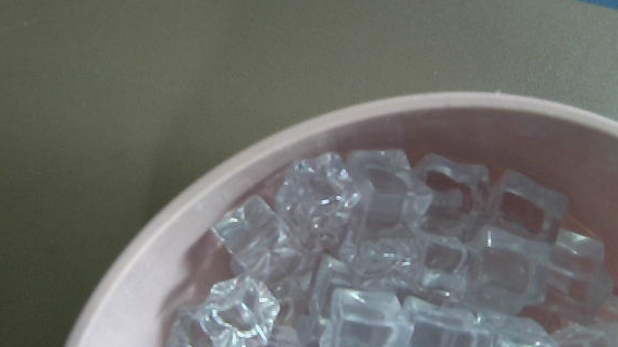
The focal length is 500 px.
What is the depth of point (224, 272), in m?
0.168
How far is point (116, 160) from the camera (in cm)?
20.8
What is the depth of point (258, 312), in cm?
16.5
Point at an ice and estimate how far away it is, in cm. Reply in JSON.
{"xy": [457, 184], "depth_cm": 17.2}
